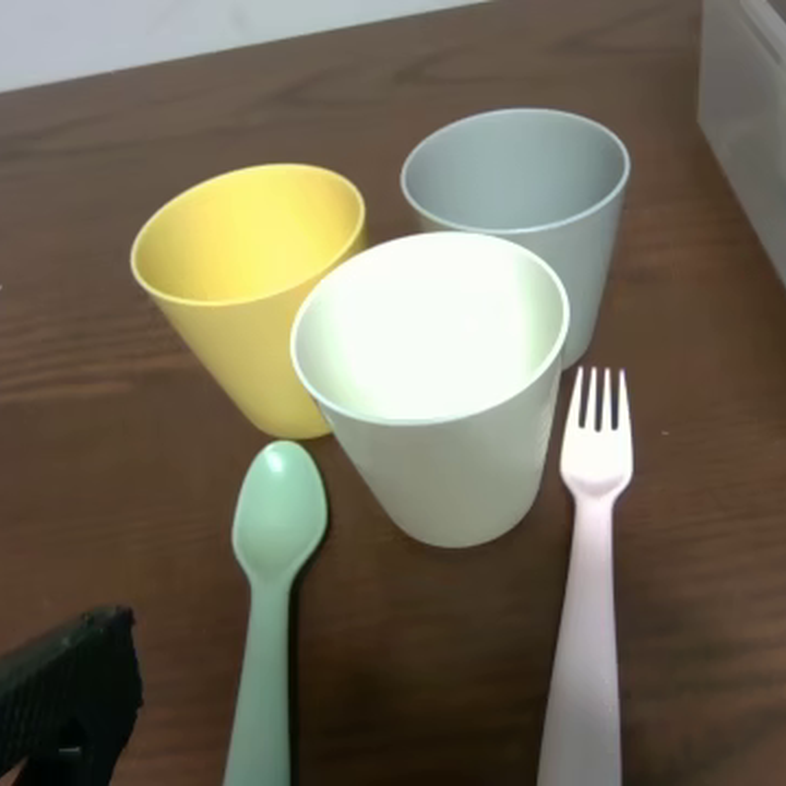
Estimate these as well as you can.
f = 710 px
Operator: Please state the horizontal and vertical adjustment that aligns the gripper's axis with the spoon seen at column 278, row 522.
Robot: Shift 6.5 cm left and 7.7 cm down.
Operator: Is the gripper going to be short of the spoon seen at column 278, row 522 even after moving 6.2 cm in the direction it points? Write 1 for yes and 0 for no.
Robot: 1
